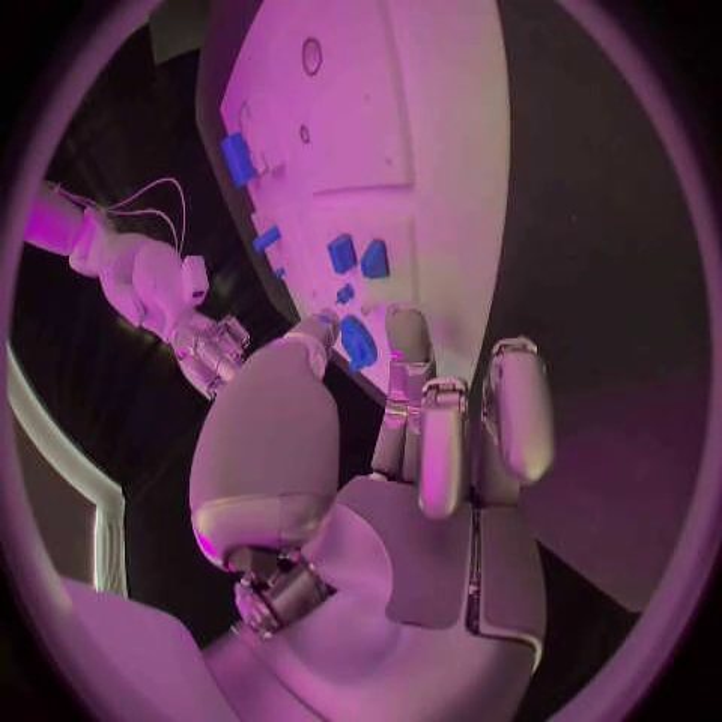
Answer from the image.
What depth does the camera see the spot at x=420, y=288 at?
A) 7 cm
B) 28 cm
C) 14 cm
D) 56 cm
C
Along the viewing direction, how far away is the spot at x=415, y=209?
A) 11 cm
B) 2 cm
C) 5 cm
A
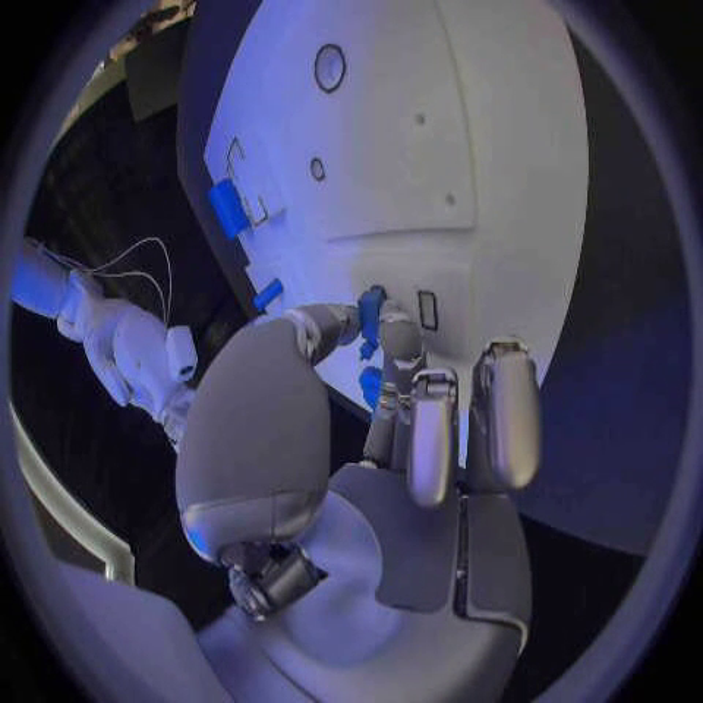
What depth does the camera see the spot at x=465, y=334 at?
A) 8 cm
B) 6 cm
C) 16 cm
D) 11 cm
D
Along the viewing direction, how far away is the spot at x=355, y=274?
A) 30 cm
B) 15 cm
B
